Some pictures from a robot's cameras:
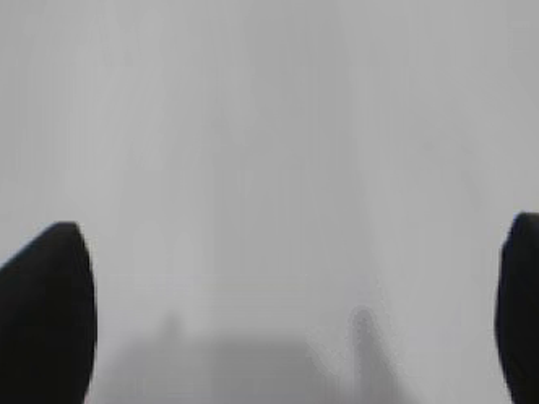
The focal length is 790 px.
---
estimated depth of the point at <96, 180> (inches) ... 12.2
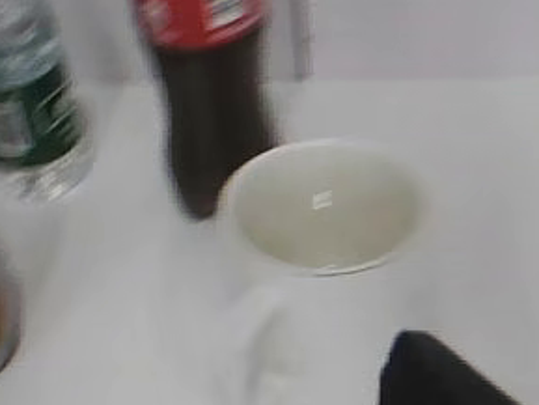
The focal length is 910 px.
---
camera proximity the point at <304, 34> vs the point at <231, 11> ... point at <231, 11>
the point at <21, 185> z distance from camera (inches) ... 20.7
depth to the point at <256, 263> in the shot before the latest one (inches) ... 11.4
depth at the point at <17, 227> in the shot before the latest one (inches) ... 11.9
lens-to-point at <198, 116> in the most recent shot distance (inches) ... 18.4
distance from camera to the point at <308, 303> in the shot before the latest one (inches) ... 11.1
